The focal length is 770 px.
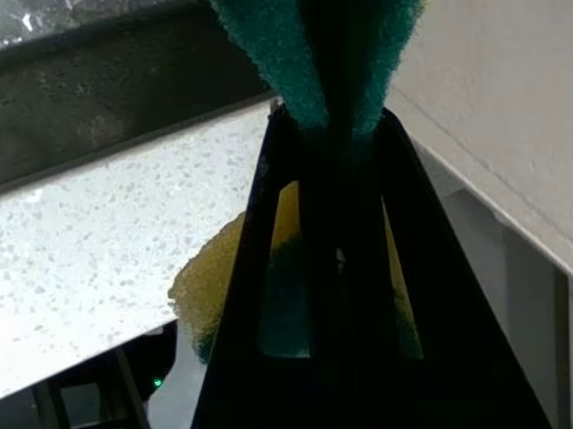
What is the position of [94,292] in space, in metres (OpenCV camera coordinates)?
(-0.096, 0.038, 0.382)

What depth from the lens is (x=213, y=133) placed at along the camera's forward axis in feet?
1.269

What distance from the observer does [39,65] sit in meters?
0.511

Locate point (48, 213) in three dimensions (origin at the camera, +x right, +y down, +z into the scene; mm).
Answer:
(-112, -1, 358)

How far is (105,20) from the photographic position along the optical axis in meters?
0.544

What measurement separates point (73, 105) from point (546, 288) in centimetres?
40.7

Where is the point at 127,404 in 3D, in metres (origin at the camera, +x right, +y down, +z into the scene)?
(-0.195, 0.232, 0.946)

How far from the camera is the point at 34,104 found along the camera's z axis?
1.475 feet

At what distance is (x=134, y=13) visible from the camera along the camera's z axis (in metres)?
0.554

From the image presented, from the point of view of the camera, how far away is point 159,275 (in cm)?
39.8

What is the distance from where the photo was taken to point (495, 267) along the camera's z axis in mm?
665

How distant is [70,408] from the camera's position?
3.080 feet

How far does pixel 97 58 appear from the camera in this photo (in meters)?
0.508
